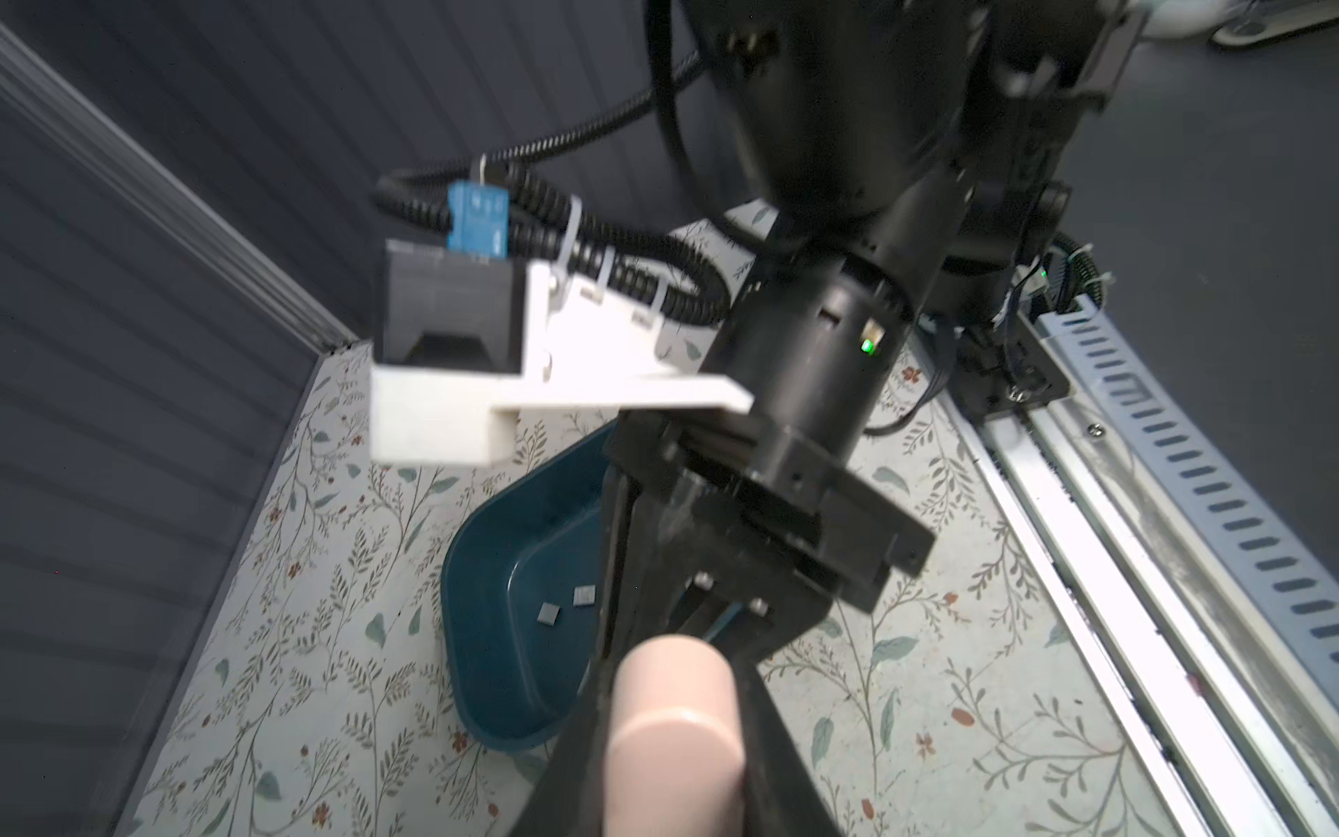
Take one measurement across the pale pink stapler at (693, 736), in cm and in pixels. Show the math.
Physical size ≈ 2.0 cm
Opposite edges: (607, 736), (742, 736)
Size in pixels = 742 − 607 = 135 px
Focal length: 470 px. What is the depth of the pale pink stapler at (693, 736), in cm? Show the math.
Distance = focal length × physical size ÷ size in pixels = 470 × 2.0 ÷ 135 = 7.0 cm
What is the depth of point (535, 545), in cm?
39.7
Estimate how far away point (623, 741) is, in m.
0.07
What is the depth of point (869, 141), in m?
0.10
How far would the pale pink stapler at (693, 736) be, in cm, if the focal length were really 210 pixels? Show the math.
Distance = focal length × physical size ÷ size in pixels = 210 × 2.0 ÷ 135 = 3.1 cm
